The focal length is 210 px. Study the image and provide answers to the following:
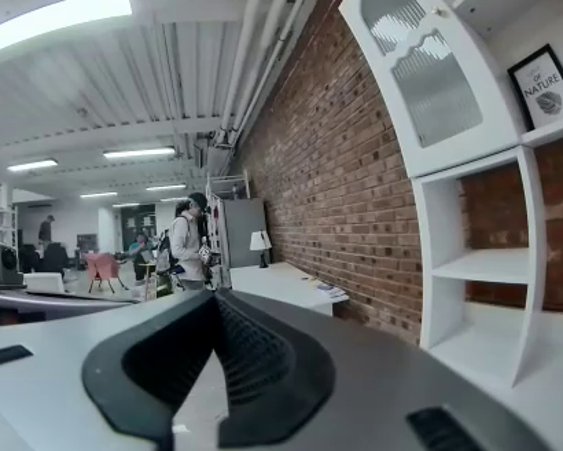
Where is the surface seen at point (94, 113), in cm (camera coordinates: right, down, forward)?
(-244.7, -146.8, 176.7)

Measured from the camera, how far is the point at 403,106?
50.6 cm

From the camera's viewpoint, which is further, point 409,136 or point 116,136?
point 116,136

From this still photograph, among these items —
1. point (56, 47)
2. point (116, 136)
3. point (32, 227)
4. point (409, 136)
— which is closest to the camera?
point (409, 136)

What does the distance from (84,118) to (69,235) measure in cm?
299.1

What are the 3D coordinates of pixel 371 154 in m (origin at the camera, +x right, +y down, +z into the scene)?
(0.476, -0.345, 1.045)

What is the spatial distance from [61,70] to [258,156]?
2.514 metres

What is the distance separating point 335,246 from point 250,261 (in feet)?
4.000

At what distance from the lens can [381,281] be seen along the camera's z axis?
1128 millimetres

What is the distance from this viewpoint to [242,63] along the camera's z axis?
4.607 ft

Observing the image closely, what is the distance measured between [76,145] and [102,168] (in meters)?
1.180

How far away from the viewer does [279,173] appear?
6.960 ft

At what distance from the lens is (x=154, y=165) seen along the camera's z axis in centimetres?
358.1

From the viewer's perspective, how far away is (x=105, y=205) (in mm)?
3401

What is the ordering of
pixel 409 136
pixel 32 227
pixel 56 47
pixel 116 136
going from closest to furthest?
pixel 409 136 → pixel 56 47 → pixel 116 136 → pixel 32 227

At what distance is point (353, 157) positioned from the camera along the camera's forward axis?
1165 millimetres

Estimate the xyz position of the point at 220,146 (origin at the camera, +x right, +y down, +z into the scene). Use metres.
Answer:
(-0.958, -1.284, 3.107)

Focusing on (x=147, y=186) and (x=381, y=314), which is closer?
(x=381, y=314)

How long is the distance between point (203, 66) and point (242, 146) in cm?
156.2

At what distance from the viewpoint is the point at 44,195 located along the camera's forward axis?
8.866ft

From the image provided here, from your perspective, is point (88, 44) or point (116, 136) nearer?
point (88, 44)

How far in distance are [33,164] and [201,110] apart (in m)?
3.185

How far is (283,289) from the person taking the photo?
1426 mm
